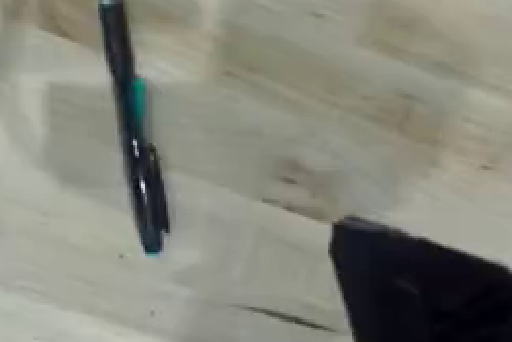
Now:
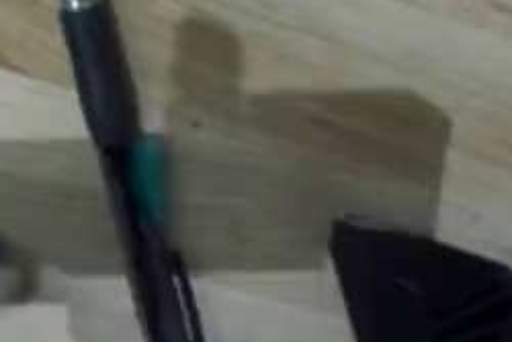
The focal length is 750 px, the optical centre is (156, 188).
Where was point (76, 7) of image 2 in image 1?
[108, 4]
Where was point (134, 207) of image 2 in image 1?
[131, 118]
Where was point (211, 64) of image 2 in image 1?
[174, 41]
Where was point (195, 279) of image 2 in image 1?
[162, 168]
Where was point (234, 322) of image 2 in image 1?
[184, 198]
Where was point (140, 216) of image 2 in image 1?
[134, 122]
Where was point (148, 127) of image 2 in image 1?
[140, 75]
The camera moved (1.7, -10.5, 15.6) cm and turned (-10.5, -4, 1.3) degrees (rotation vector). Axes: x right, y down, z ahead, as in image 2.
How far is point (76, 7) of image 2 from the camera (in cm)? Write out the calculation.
In image 1: (108, 4)
Lens distortion: small
With the camera's turn undone = (108, 4) rotated by (10.5, 4, -1.3) degrees = (153, -149)
Parallax in y = -149 - 7 = -156 px
Pixels from centre = -149 - 188 = -337 px
Depth = (focal length * move down - pixels from centre * move ahead) / parallax = (750 * (-10.5) - (-337) * 15.6) / (-156) = (-7875 - (-5257.2)) / (-156) = -2617.8 / (-156) = 16.8 cm
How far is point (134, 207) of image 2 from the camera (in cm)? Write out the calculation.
In image 1: (131, 118)
Lens distortion: small
With the camera's turn undone = (131, 118) rotated by (10.5, 4, -1.3) degrees = (180, -25)
Parallax in y = -25 - 207 = -232 px
Pixels from centre = -25 - 188 = -213 px
Depth = (focal length * move down - pixels from centre * move ahead) / parallax = (750 * (-10.5) - (-213) * 15.6) / (-232) = (-7875 - (-3322.8)) / (-232) = -4552.2 / (-232) = 19.6 cm
